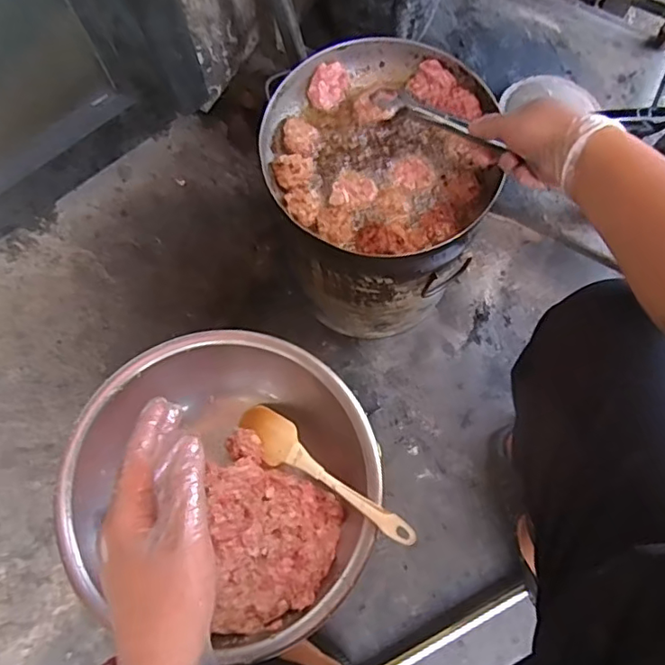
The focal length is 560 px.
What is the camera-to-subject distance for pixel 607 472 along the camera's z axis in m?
0.413

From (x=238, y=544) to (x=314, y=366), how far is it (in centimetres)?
19.2

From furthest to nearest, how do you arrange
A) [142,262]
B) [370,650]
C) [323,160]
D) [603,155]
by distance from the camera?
1. [142,262]
2. [370,650]
3. [323,160]
4. [603,155]

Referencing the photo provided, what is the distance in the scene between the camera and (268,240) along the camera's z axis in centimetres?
100.6

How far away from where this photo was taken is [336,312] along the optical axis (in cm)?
86.5

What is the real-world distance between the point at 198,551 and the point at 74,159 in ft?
2.259

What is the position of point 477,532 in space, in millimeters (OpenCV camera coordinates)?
(225, 313, 867)

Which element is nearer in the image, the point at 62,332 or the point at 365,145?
the point at 365,145

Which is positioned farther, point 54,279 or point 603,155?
point 54,279

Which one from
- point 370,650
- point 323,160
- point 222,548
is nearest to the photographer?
point 222,548

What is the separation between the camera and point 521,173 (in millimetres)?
562

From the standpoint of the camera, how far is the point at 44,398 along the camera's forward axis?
0.859m

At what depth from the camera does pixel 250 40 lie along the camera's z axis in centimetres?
94.9

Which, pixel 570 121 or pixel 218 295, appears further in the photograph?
pixel 218 295

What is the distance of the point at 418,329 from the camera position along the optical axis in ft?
3.166

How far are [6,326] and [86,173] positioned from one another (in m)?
0.262

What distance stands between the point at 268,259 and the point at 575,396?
65.7cm

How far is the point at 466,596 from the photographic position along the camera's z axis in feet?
2.751

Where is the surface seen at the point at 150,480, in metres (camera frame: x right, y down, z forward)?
(-0.115, 0.093, 0.349)

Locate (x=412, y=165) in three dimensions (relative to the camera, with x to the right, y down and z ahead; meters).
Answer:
(0.096, -0.201, 0.669)

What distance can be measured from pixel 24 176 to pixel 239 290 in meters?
0.356

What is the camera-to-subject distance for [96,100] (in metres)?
0.764

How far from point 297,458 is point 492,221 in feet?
1.888
